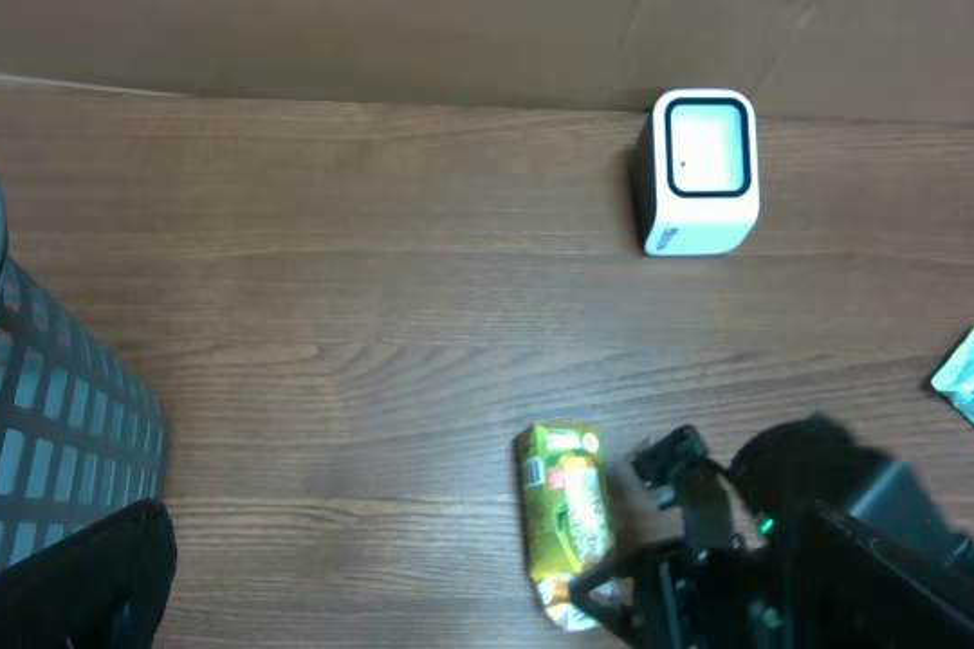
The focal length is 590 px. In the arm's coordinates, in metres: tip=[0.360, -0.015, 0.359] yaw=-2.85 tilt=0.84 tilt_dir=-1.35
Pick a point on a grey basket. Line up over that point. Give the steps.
Grey basket: pixel (29, 438)
Spot straight below the gripper: (432, 553)
Gap right in the image: about -0.184 m
Gap up in the image: about 0.044 m
Image right, in the arm's axes = (cos(yaw), sin(yaw)) = (cos(-2.85), sin(-2.85)) = (-0.958, -0.287)
Image up, in the arm's axes = (-sin(yaw), cos(yaw)) = (0.287, -0.958)
Move = gap right * image right + gap up * image up = -0.184 * (-0.958, -0.287) + 0.044 * (0.287, -0.958) = (0.189, 0.011) m
Goal = tip + move = (0.360, -0.015) + (0.189, 0.011) = (0.549, -0.004) m
Distance to move = sqrt(0.189^2 + 0.011^2) = 0.189 m
Already lined up (within 0.02 m)? 0.189 >= 0.02, so no
